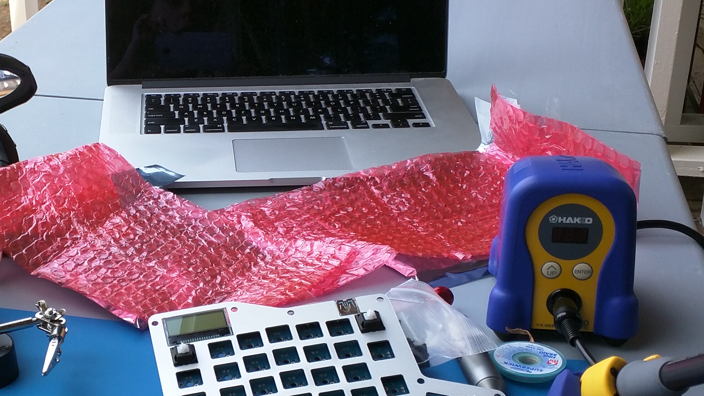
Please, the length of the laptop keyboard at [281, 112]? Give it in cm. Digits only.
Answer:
25
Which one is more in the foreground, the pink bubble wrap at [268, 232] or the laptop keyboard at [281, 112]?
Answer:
pink bubble wrap
